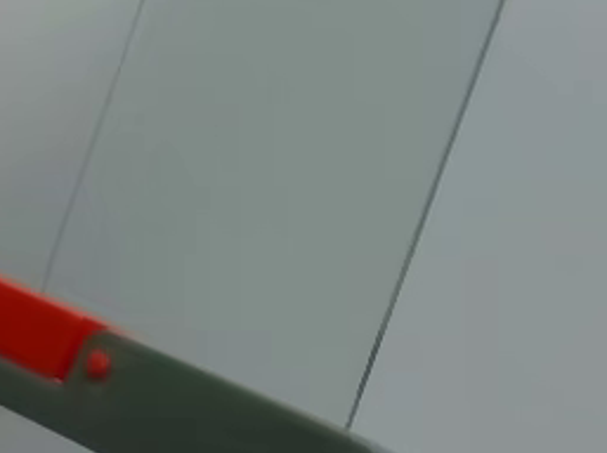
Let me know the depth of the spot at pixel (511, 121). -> 944mm.
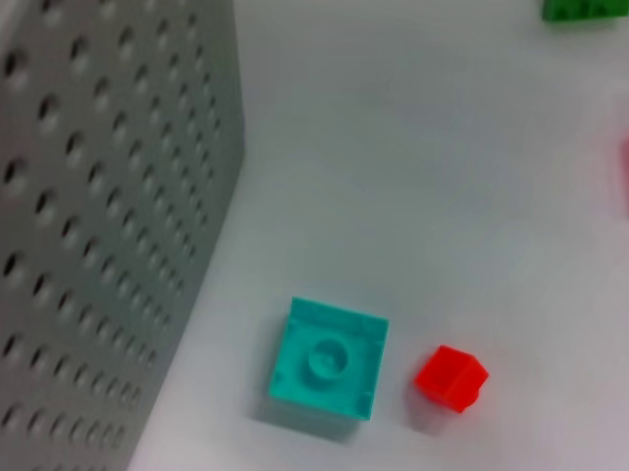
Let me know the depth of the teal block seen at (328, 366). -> 200mm.
